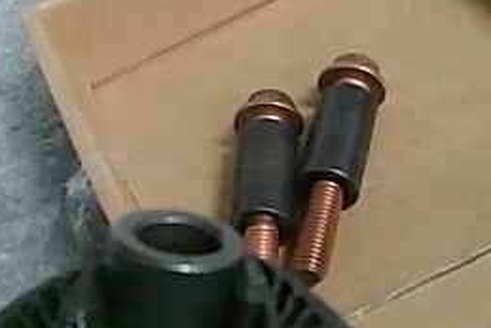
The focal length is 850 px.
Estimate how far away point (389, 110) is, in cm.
26.2
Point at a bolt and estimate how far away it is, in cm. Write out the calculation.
Location: (349, 82)
Edges: (302, 162), (362, 175)
Size in the image = sqrt((362 - 302)**2 + (175 - 162)**2) = 61 px
Physical size ~ 1.7 cm
Distance from the camera = focal length * physical size / size in the image = 850 * 1.7 / 61 = 23.7 cm
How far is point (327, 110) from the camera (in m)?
0.251
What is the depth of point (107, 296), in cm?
11.6
